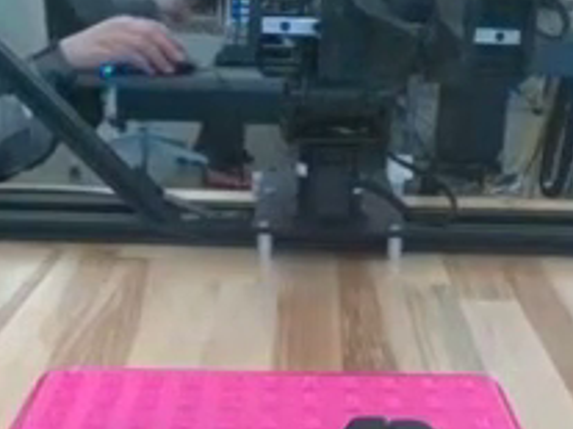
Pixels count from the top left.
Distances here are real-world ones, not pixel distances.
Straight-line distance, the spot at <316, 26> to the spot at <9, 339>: 27.6cm.
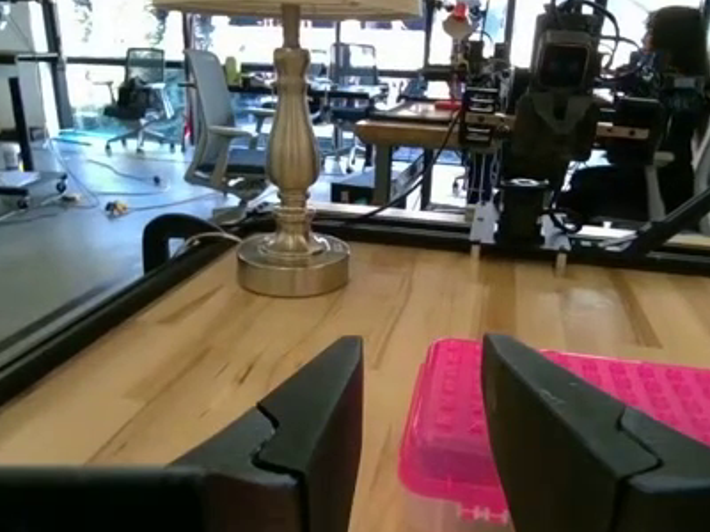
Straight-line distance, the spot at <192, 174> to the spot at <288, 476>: 317.7cm.
